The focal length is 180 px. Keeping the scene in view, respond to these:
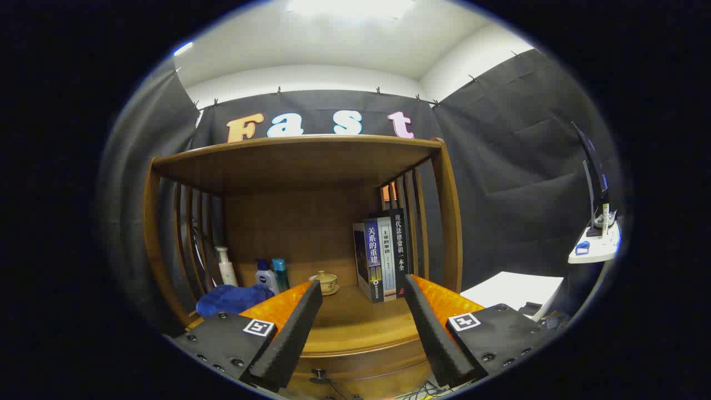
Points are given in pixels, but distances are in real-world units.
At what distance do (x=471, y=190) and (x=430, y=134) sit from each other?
65.2 cm

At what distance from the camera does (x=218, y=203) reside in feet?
1.487

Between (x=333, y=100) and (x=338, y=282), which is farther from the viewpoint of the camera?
(x=333, y=100)

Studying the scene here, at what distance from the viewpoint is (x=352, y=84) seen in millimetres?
1348

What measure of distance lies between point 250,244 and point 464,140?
4.647ft

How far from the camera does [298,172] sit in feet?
1.215

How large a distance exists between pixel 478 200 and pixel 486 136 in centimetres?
51.0

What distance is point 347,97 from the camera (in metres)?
1.197

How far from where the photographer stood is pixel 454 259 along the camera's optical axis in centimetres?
26.4

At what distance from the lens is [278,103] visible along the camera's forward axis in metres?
1.046

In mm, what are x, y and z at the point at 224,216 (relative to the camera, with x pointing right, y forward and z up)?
(-458, 480, -36)

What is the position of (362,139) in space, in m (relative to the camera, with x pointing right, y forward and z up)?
(0.002, 0.257, 0.117)

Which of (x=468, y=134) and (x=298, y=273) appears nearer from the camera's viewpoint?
(x=298, y=273)

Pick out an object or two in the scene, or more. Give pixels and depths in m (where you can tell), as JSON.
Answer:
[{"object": "white pump bottle", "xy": [226, 266], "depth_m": 0.391}, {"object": "white table", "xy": [514, 289]}, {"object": "countertop stand upright books", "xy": [382, 253], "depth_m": 0.415}, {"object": "wooden shelf", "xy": [300, 158], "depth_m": 0.299}, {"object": "blue cloth", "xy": [230, 299], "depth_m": 0.282}, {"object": "small dark knob", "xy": [319, 375]}]

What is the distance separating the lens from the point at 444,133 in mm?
1254

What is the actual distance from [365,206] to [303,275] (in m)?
0.337

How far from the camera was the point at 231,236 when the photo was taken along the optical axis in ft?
1.602

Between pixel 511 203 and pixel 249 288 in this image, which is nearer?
pixel 249 288
